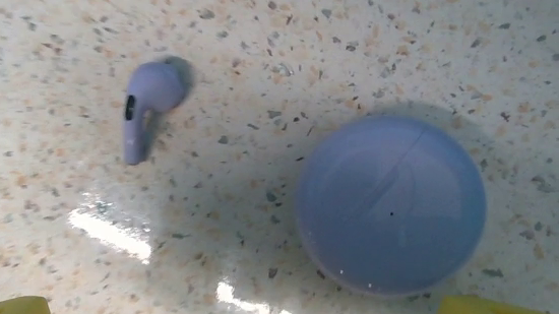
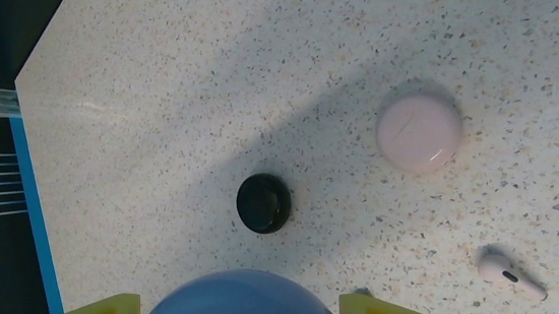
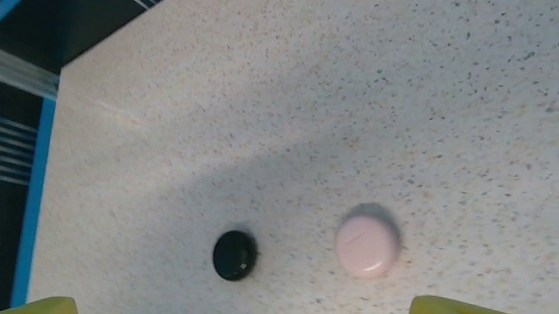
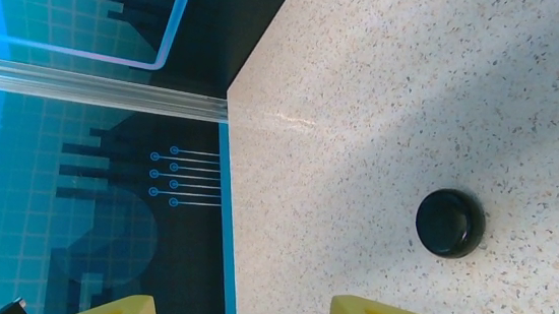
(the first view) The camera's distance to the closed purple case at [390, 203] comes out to 10.3 cm.
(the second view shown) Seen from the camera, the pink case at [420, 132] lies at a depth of 23.4 cm.
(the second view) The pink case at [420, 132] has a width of 4.7 cm.
